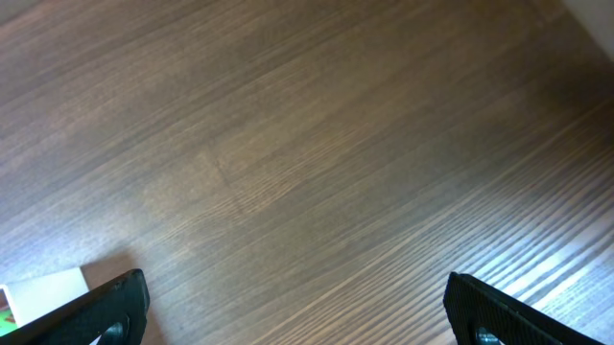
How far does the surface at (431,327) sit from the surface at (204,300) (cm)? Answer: Approx. 25.7 cm.
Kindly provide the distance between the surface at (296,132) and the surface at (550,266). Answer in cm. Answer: Approx. 33.4 cm.
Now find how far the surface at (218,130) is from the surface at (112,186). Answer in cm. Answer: Approx. 14.2 cm.
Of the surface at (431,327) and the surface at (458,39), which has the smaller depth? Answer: The surface at (431,327).
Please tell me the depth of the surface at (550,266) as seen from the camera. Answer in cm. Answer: Approx. 35.6 cm.
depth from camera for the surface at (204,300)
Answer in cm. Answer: Approx. 35.1 cm.
